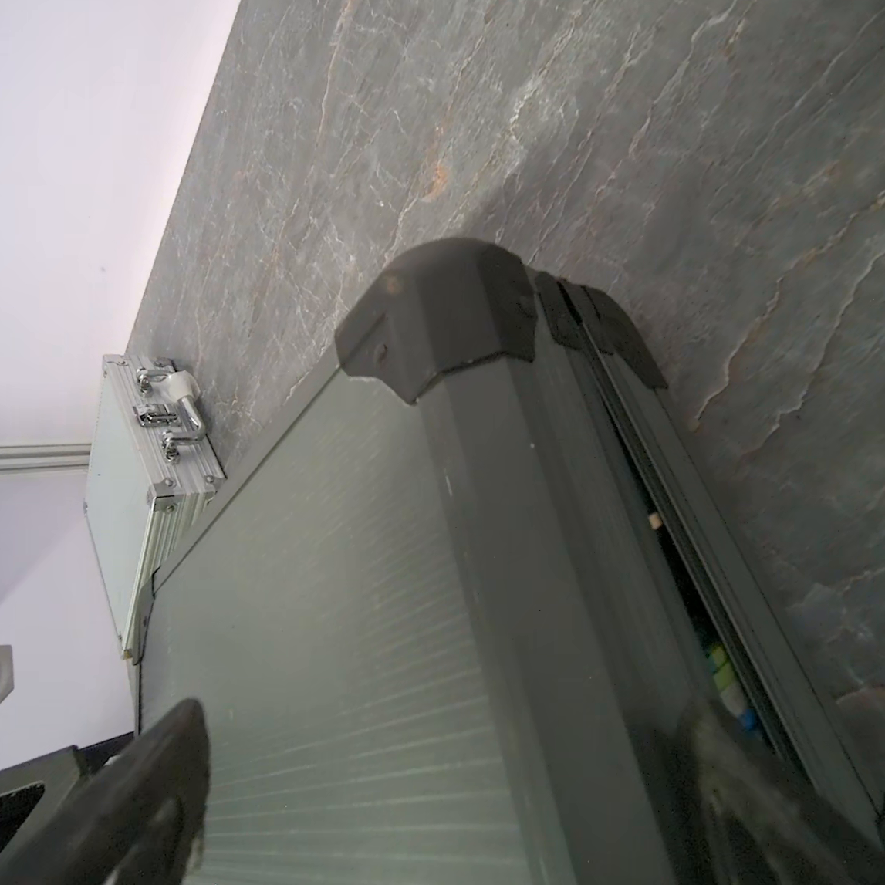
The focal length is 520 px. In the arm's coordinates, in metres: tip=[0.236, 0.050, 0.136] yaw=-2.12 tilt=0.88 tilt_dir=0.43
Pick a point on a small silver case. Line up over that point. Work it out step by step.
Small silver case: pixel (144, 469)
Going straight down, the gripper lands at: (480, 711)
Error right in the picture ≈ -0.415 m
Error up in the picture ≈ 0.018 m
Picture right, in the arm's axes = (cos(yaw), sin(yaw)) = (cos(-2.12), sin(-2.12)) = (-0.522, -0.853)
Picture up, in the arm's axes = (-sin(yaw), cos(yaw)) = (0.853, -0.522)
Move = error right × picture right + error up × picture up = -0.415 × (-0.522, -0.853) + 0.018 × (0.853, -0.522) = (0.232, 0.345) m
Target = tip + move = (0.236, 0.050) + (0.232, 0.345) = (0.468, 0.395) m
Distance to move = √(0.232² + 0.345²) = 0.416 m
Lined up to begin with (within 0.02 m)? 0.416 ≥ 0.02, so no
